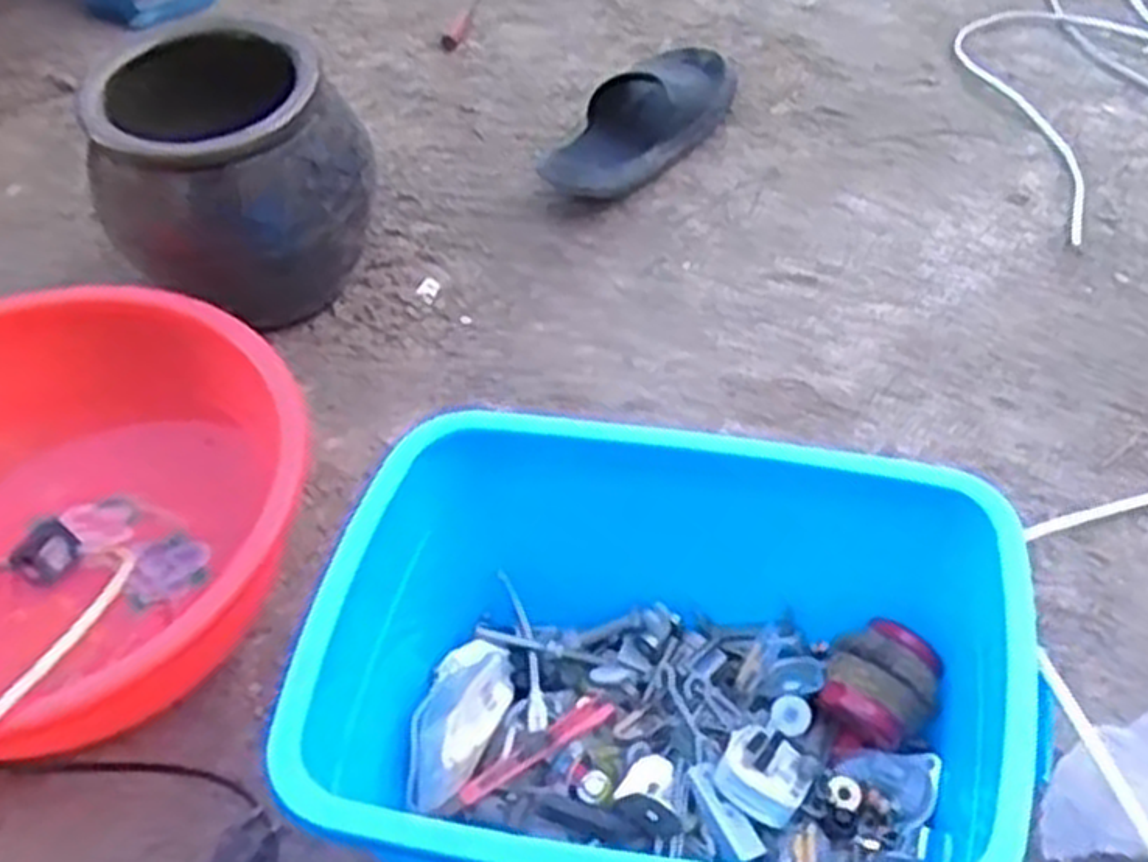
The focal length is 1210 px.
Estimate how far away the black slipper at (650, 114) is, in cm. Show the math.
Edge pixels: (554, 189), (723, 56)
Actual size across the line of sight ≈ 22.2 cm
Size in pixels = sqrt((723 - 554)^2 + (189 - 56)^2) = 215 px
Distance from the camera = focal length * actual size / size in pixels = 1210 * 22.2 / 215 = 124.9 cm
